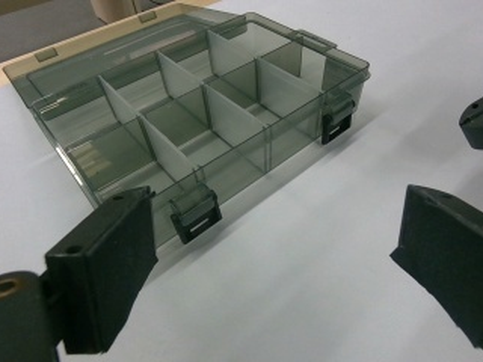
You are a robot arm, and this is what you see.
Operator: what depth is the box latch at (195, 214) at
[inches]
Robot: Approximately 6.8 inches.
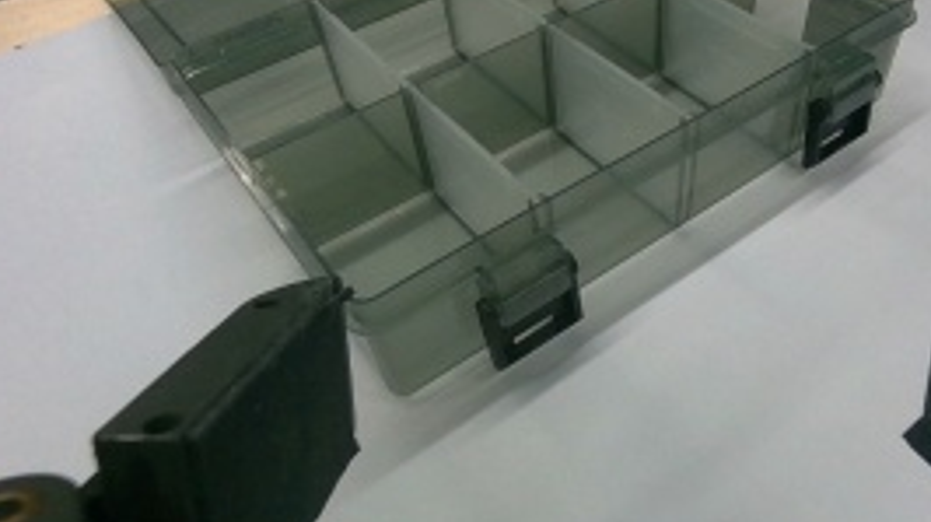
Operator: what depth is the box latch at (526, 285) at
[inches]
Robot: Approximately 7.1 inches.
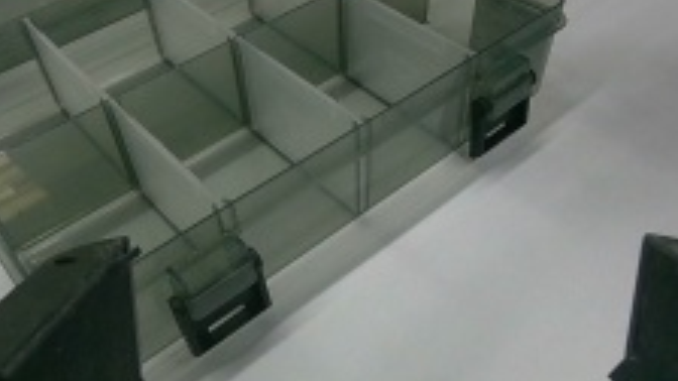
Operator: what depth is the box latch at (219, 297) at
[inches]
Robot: Approximately 6.9 inches.
